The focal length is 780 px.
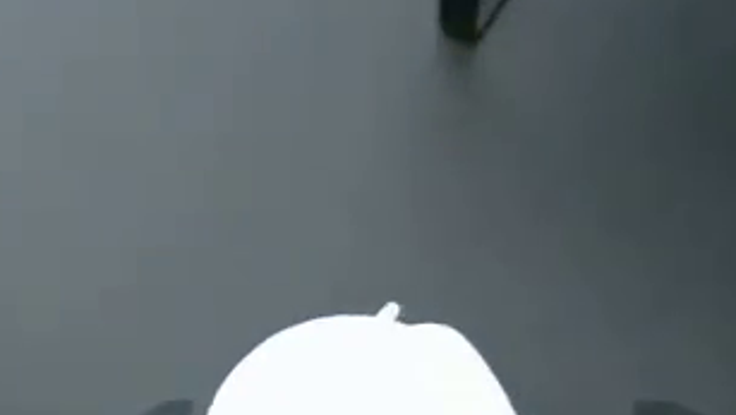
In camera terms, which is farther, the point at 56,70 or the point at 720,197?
the point at 56,70

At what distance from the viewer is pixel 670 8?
0.701 ft

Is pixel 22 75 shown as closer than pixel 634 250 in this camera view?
No

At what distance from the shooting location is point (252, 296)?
0.191 meters

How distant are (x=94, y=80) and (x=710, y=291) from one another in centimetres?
16.9

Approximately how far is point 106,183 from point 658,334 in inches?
5.65

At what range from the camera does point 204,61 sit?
217 mm

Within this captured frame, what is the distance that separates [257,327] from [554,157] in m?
0.086

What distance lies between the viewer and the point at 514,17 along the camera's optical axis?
8.49 inches

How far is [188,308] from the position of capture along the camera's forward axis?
191 millimetres

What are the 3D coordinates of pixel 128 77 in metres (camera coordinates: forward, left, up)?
(0.217, 0.066, 0.035)

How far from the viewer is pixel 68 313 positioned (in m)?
0.191

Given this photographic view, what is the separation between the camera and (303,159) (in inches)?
8.06

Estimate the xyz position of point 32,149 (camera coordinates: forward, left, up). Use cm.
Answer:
(20.9, 9.1, 1.5)

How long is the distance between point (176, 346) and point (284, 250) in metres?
0.036

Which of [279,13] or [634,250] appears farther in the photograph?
[279,13]

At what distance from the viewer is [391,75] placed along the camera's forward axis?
0.212 m

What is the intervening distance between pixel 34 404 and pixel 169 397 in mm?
34

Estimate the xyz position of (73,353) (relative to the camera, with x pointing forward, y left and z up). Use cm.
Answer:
(18.7, 7.4, -3.6)

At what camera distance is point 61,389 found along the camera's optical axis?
184 millimetres

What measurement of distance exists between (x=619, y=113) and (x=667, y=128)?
1.2 cm
